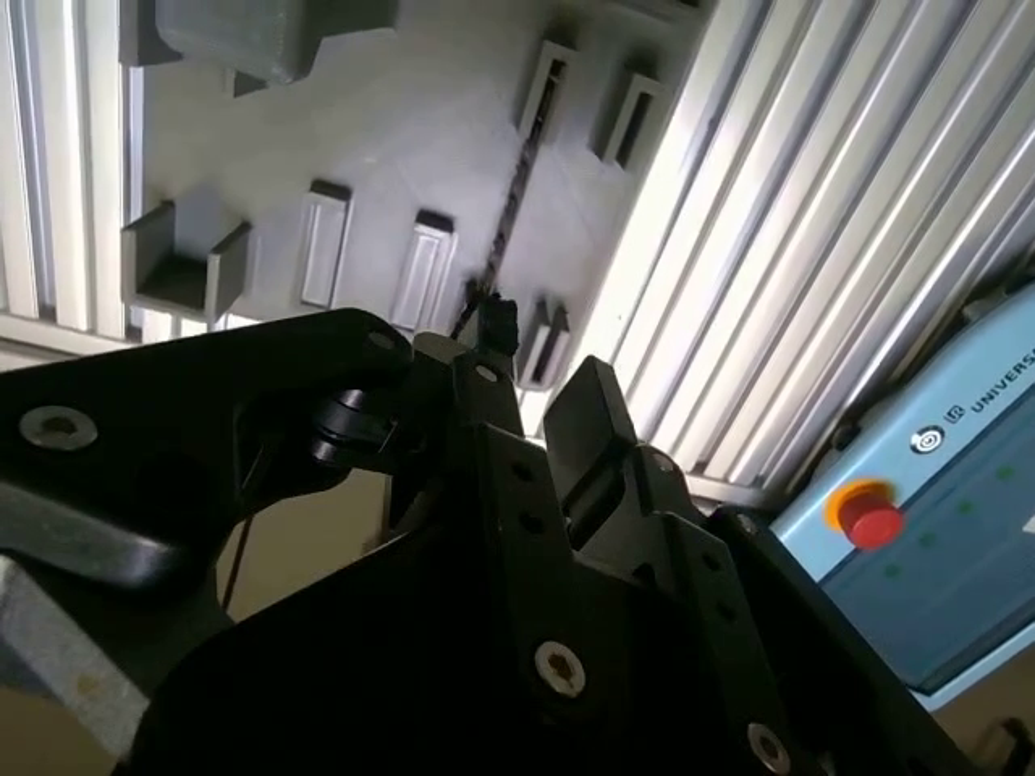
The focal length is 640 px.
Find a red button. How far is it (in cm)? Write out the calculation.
Position in the image: (870, 521)
Edge pixels: (847, 499), (890, 541)
Apparent span = √((890 - 847)² + (541 - 499)²) = 60 px
True span ≈ 2.9 cm
Depth = focal length · true span / apparent span = 640 · 2.9 / 60 = 30.9 cm
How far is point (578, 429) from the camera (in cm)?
13.5
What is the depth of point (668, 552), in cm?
9.0
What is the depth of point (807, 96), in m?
0.274
